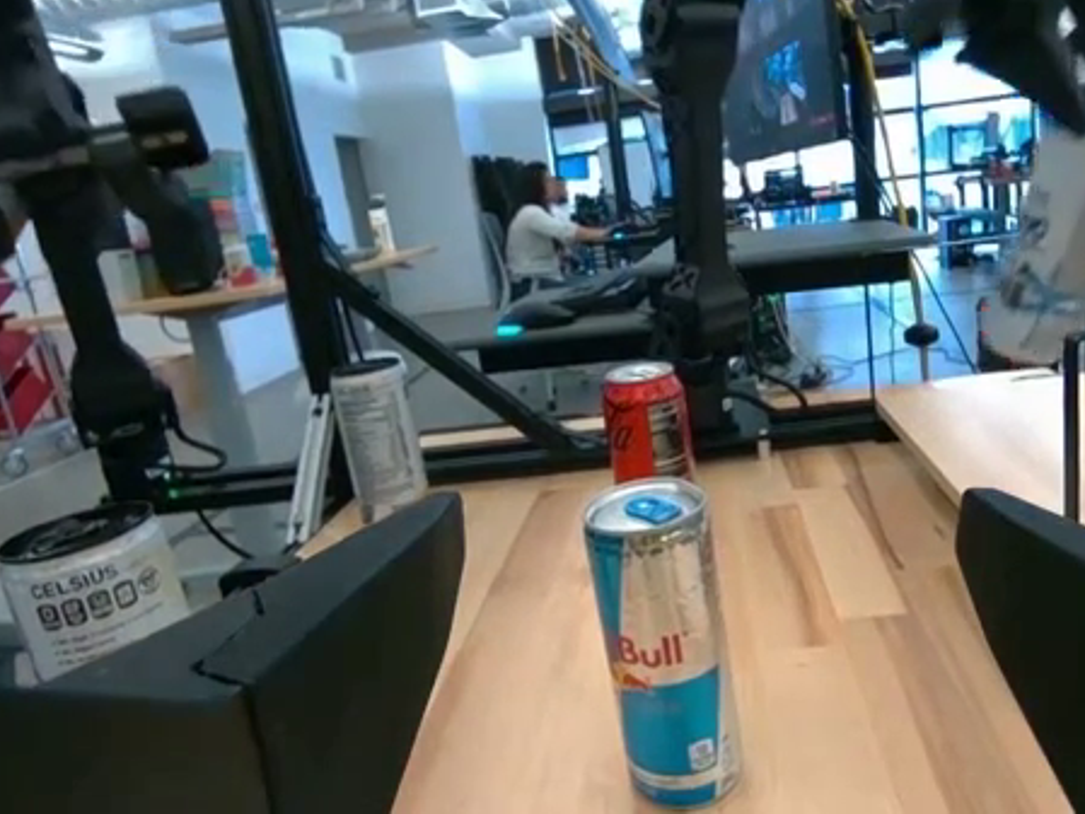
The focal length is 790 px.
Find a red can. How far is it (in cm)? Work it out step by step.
Pixel: (643, 392)
Endpoints: (608, 427), (687, 418)
Size in the image = sqrt((687 - 608)^2 + (427 - 418)^2) = 80 px
Real size: about 6.2 cm
Depth = focal length * real size / size in the image = 790 * 6.2 / 80 = 61.2 cm
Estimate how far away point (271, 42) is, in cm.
70.9
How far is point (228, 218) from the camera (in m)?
2.25
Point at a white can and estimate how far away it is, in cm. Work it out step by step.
Pixel: (375, 423)
Endpoints: (343, 439), (414, 425)
Size in the image = sqrt((414 - 343)^2 + (439 - 425)^2) = 72 px
Real size: about 5.5 cm
Depth = focal length * real size / size in the image = 790 * 5.5 / 72 = 60.3 cm
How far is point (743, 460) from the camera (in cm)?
75.3
